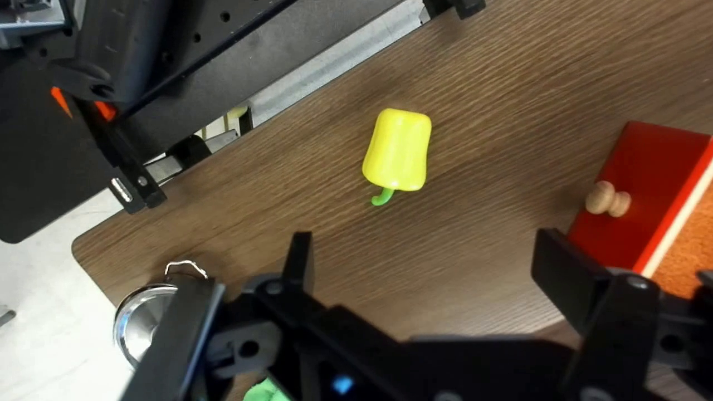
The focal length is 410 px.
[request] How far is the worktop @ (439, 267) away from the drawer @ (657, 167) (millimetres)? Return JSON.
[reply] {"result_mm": 175}
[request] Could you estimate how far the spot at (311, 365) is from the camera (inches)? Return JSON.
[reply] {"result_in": 3.7}
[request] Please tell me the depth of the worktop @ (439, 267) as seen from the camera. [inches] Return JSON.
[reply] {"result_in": 14.2}
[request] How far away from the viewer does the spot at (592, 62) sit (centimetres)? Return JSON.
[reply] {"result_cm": 30.0}
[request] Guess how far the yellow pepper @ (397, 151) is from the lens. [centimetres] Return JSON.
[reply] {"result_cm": 30.2}
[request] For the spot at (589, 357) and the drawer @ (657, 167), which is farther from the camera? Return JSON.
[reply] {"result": "drawer @ (657, 167)"}
